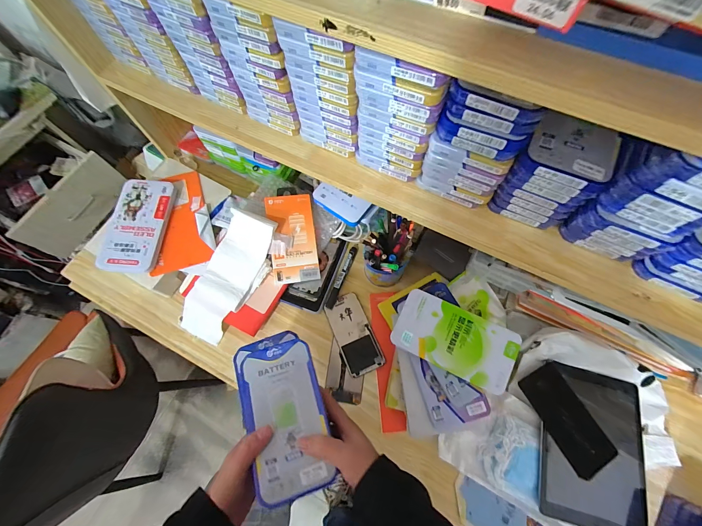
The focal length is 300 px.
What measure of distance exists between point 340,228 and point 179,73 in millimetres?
402

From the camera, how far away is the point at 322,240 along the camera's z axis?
2.111 ft

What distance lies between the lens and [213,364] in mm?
645

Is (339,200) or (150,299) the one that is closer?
(339,200)

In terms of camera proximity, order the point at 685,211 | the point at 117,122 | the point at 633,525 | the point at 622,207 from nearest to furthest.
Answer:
1. the point at 685,211
2. the point at 622,207
3. the point at 633,525
4. the point at 117,122

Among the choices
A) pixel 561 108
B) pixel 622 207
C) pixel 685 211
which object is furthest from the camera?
pixel 622 207

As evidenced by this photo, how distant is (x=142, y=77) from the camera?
0.60 metres

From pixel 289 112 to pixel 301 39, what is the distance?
0.13m

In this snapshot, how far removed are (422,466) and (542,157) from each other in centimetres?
54.3

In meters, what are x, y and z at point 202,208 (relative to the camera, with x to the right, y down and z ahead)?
(-0.329, -0.121, 0.661)

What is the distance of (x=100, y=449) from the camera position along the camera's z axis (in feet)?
2.30

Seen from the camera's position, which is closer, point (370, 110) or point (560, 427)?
point (370, 110)

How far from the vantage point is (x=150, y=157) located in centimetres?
121.3

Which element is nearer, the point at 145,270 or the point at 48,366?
the point at 145,270

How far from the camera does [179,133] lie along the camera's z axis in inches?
32.58

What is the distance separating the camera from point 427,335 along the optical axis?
1.651 ft

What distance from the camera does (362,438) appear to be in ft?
1.27

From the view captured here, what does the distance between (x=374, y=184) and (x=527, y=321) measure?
40.7cm

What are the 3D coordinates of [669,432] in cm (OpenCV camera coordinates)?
(55.7, 29.7, 52.1)

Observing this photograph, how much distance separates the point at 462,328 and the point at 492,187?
23.7cm

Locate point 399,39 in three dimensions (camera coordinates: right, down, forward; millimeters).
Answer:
(38, -175, 234)

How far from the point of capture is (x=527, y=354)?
1.812ft

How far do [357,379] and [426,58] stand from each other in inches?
20.53
